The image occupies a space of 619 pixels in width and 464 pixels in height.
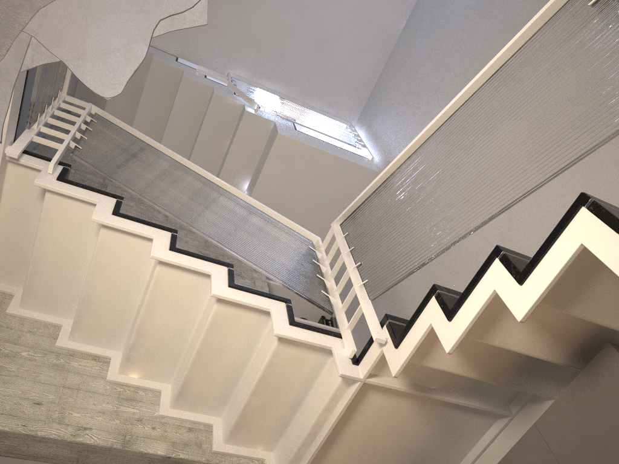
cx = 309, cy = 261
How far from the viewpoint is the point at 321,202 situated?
5100 millimetres

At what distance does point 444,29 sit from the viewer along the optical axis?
4.62 meters

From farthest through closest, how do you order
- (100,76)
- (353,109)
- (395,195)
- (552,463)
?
1. (353,109)
2. (395,195)
3. (552,463)
4. (100,76)

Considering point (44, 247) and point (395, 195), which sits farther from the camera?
point (44, 247)

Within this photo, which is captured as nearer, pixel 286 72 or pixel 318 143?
pixel 318 143

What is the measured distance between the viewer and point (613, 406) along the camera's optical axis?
1.83 m

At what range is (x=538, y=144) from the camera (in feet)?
5.48

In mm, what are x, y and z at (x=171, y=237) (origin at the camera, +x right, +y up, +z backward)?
(-679, 120, -2644)

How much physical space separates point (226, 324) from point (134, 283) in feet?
1.91

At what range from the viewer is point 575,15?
168 cm

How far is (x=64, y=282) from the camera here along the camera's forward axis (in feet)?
9.58

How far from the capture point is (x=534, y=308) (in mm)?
1589

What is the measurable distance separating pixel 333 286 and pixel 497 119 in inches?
48.8

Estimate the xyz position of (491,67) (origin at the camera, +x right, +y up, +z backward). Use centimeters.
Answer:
(69, 74, -203)

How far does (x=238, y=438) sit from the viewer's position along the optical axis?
2.80m

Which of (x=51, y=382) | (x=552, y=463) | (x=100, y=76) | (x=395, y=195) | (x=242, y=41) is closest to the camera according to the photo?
(x=100, y=76)

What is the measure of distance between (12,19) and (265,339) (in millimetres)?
2104

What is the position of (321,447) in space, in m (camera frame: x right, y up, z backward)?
(0.06, -0.93, -2.67)

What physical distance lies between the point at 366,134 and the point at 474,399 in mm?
3564

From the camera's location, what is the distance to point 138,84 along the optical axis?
5.20 m

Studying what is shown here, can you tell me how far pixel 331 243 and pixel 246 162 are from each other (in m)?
1.16

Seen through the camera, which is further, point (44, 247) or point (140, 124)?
point (140, 124)

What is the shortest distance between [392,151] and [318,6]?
5.54 feet
